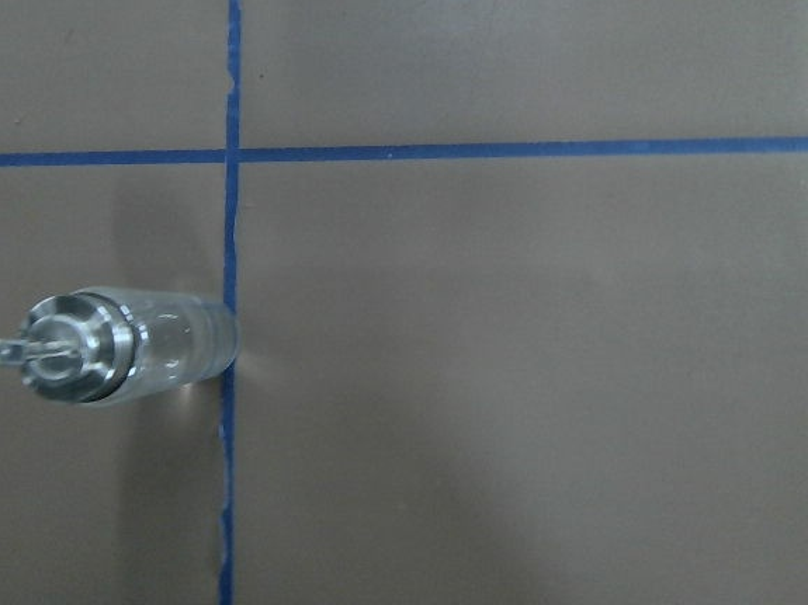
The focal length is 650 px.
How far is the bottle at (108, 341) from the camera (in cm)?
31.1
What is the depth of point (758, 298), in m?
0.42
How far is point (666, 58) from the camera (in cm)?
43.9
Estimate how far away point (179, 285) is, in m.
0.47
